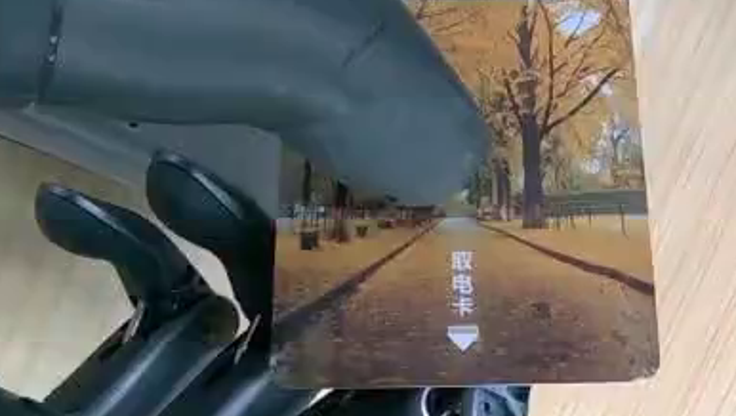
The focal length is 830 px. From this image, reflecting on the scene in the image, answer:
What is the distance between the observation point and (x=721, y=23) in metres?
0.208

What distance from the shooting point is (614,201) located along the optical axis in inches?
4.70

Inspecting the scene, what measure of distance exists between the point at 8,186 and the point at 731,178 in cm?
17.7

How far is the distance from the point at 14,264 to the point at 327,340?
0.286 feet

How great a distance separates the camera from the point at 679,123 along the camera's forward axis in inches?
8.25

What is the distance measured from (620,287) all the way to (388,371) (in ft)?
0.117

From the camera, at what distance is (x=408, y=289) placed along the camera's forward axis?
0.117 metres

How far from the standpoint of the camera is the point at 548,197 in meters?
0.120

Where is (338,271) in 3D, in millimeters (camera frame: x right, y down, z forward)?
(-4, 9, 119)

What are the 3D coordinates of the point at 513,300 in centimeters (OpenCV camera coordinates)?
(2.1, 1.3, 11.6)

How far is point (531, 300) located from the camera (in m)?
0.116

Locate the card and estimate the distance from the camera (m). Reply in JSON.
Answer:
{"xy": [540, 186], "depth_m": 0.121}

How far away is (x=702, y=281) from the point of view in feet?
0.738

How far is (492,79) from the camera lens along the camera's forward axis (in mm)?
126

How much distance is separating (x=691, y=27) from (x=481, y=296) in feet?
0.407
